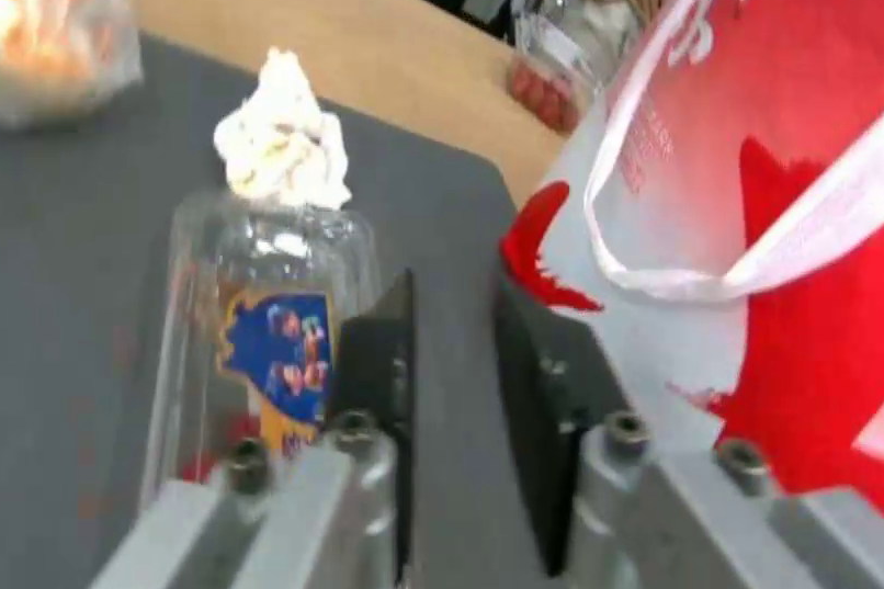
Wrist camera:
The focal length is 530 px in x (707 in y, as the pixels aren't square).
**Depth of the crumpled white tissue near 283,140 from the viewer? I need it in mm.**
roughly 346 millimetres

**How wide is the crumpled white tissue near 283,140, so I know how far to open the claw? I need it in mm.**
roughly 89 millimetres

